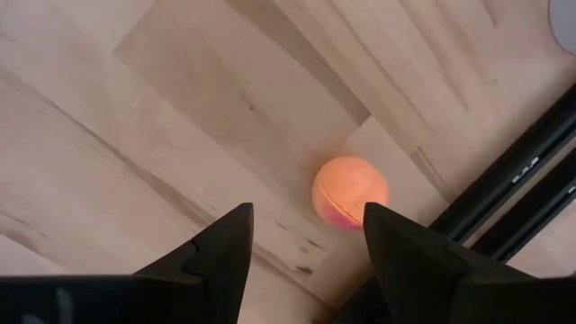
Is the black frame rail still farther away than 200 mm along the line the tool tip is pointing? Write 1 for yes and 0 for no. 0
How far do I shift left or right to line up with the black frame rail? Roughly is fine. 169 mm right
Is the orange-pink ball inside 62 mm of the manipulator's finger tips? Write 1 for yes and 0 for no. 0
